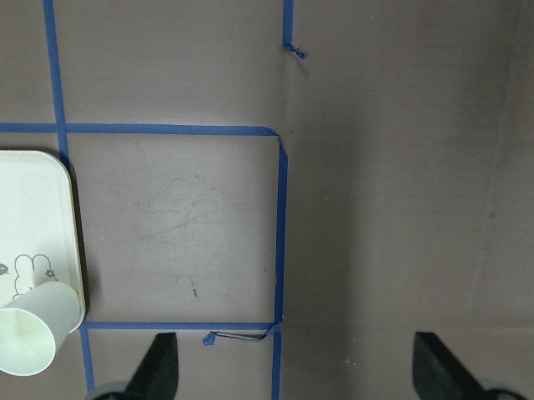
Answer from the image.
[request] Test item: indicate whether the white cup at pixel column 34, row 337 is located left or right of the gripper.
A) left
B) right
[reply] A
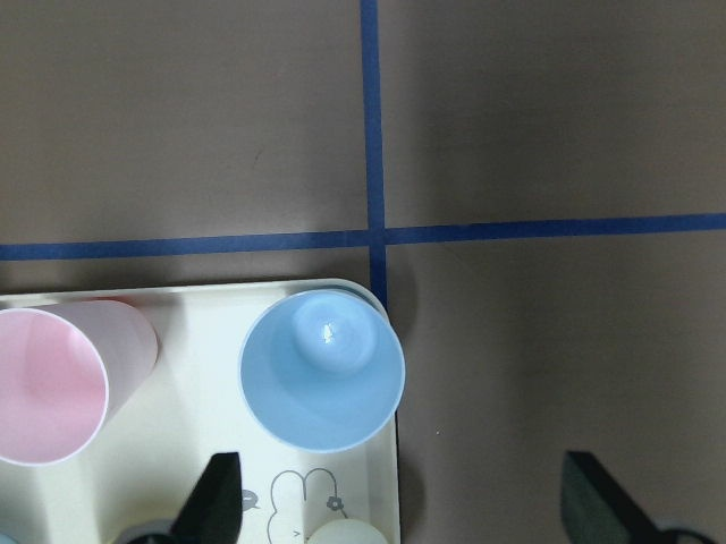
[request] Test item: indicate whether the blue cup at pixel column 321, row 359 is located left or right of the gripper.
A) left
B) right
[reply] A
